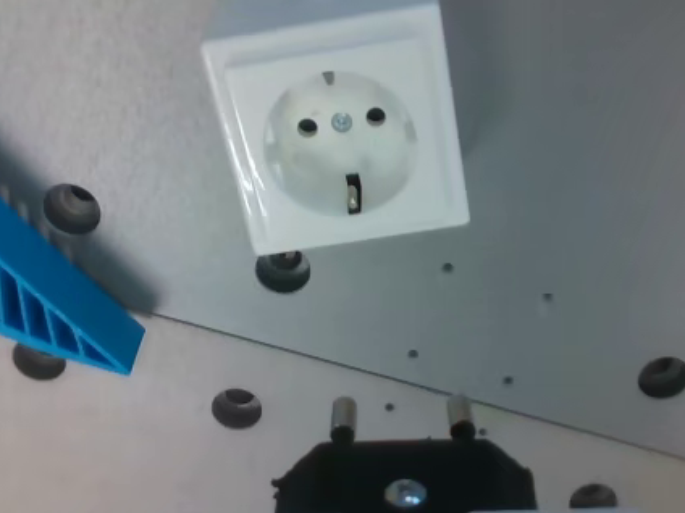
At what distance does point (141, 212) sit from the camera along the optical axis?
319mm

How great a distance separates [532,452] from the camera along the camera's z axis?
35.8 centimetres

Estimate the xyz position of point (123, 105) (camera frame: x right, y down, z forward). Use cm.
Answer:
(-6.6, -4.6, 30.3)

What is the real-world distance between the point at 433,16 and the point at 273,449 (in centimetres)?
18.3

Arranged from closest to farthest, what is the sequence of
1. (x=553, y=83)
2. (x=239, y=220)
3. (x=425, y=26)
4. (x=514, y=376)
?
(x=425, y=26)
(x=553, y=83)
(x=239, y=220)
(x=514, y=376)

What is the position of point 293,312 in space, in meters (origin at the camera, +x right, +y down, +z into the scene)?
(-0.017, 0.019, 0.334)

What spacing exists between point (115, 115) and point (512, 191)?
125 millimetres

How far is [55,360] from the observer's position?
34.7 cm

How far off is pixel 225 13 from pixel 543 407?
177 mm

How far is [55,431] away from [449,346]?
147 mm

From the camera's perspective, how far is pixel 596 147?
0.303 meters

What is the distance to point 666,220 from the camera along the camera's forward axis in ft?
1.028

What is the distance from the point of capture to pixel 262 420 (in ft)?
1.164

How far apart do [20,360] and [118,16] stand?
0.422 feet

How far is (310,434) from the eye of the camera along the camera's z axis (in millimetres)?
357

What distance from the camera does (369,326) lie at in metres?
0.335

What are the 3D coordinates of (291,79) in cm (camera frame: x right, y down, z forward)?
(-1.3, -4.4, 24.7)

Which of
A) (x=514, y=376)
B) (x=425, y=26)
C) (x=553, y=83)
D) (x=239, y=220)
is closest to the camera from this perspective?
(x=425, y=26)

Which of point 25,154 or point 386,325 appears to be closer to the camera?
point 25,154

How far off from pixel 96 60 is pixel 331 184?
8.4cm

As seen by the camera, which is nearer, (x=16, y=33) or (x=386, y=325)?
(x=16, y=33)

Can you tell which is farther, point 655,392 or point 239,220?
point 655,392

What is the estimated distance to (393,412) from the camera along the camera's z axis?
351 millimetres
